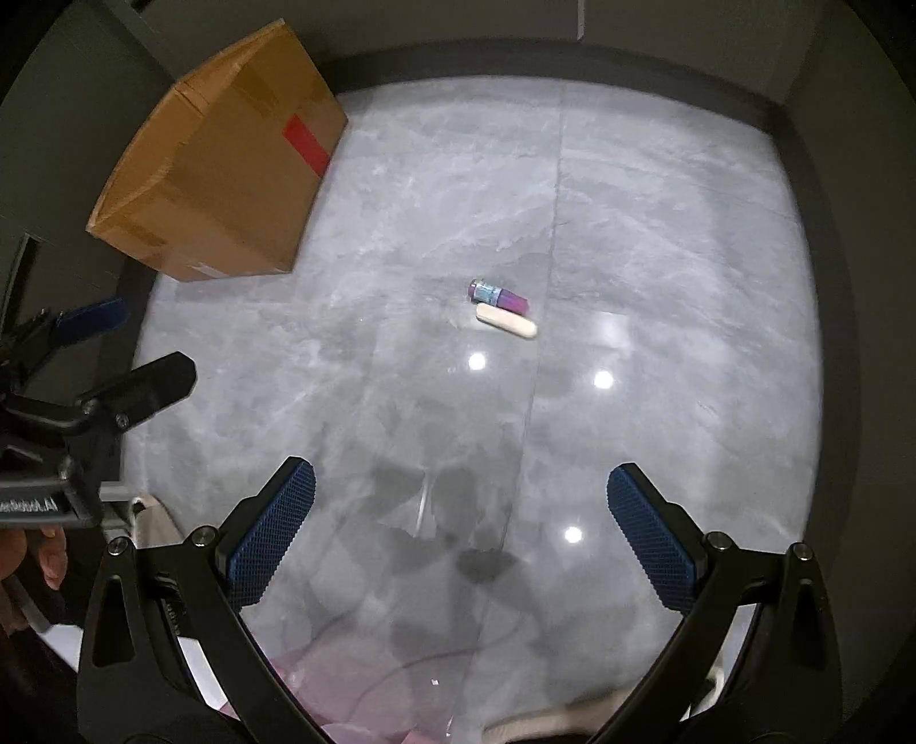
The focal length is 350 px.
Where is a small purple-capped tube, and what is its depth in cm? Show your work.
Position in the image: (481, 293)
Edge pixels: (468, 288), (528, 308)
Apparent span = sqrt((528 - 468)**2 + (308 - 288)**2) = 63 px
True span ~ 6.0 cm
Depth = focal length * true span / apparent span = 350 * 6.0 / 63 = 33.3 cm
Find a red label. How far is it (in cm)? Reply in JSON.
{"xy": [297, 133], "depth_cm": 33.2}
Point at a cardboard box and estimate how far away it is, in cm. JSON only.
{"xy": [211, 192], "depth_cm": 24.9}
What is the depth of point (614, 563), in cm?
26.8
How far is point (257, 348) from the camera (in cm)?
30.0
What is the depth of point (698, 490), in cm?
28.8
